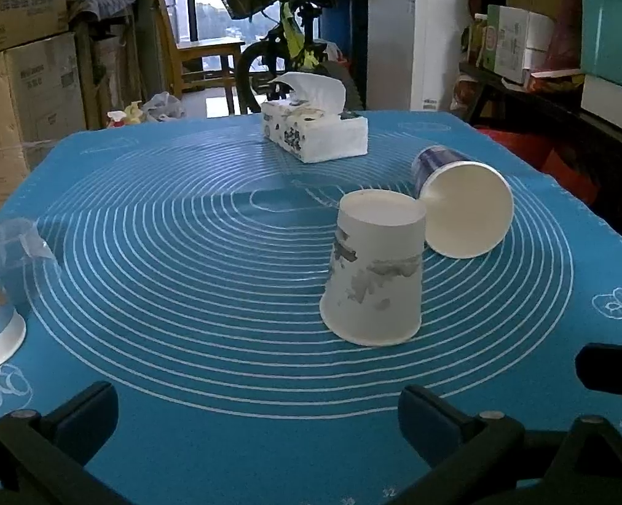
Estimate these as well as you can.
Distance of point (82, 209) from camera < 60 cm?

yes

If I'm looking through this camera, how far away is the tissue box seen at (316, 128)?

about 51.0 cm

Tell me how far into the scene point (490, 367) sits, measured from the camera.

about 25.7 cm

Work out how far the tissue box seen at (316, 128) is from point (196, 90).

about 271.9 cm

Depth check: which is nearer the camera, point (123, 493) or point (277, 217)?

point (123, 493)

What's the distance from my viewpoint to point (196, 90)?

about 293.0 cm

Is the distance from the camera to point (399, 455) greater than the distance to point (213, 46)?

no

